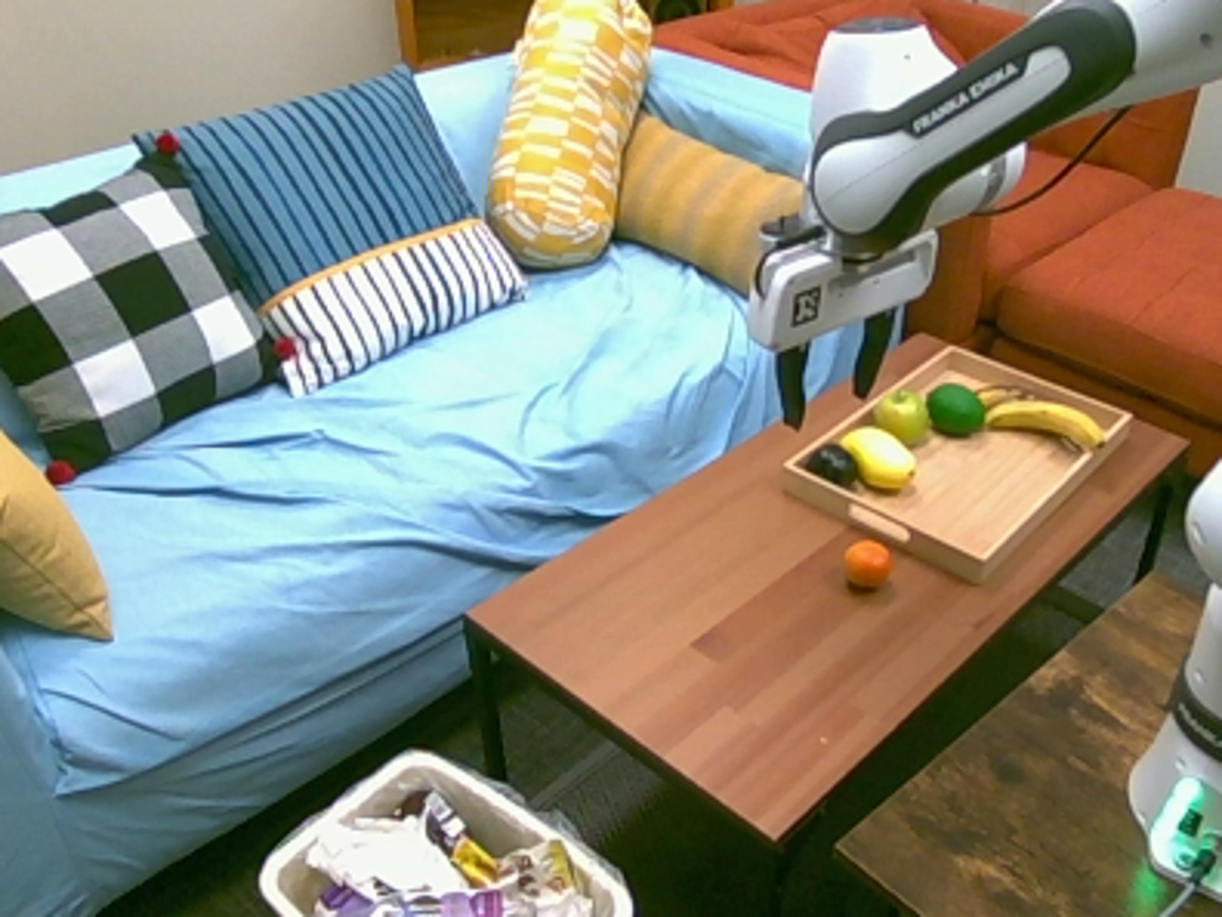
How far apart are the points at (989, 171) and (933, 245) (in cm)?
19.0
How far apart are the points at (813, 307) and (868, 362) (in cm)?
13.0
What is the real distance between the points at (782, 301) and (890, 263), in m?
0.131
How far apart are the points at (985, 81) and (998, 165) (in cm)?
13.6
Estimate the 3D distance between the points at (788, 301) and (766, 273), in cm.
3.0
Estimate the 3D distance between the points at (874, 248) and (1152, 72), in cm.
22.0
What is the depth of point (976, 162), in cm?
80.0
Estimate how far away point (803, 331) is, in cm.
103.5
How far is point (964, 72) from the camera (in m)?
0.784
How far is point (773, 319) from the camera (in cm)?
100.4
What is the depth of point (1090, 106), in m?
0.759
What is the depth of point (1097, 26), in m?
0.725
